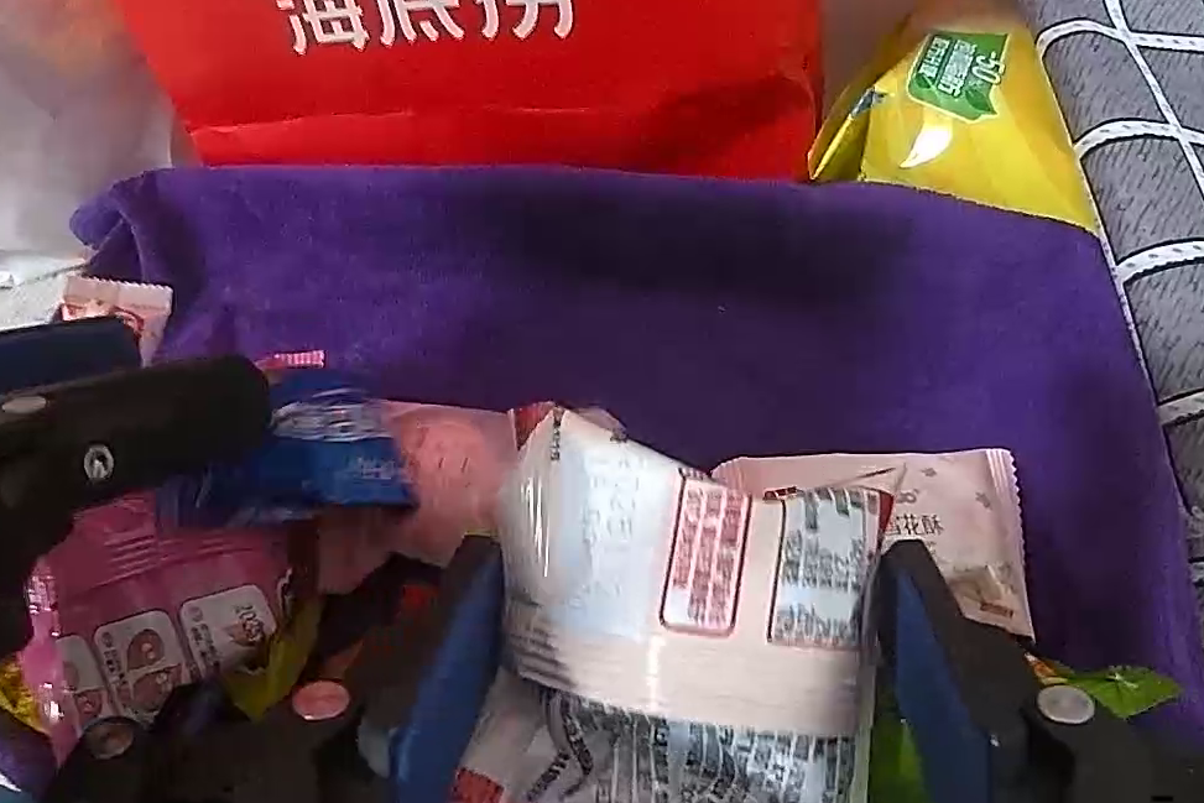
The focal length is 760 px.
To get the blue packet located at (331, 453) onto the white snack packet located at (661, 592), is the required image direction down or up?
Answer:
down
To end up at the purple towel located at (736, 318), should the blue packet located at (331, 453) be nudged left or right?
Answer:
right
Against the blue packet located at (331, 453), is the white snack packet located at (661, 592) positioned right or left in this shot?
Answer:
right
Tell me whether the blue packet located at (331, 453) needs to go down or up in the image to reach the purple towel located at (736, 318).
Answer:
up
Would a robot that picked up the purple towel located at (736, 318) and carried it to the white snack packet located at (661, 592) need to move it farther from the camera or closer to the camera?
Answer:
closer
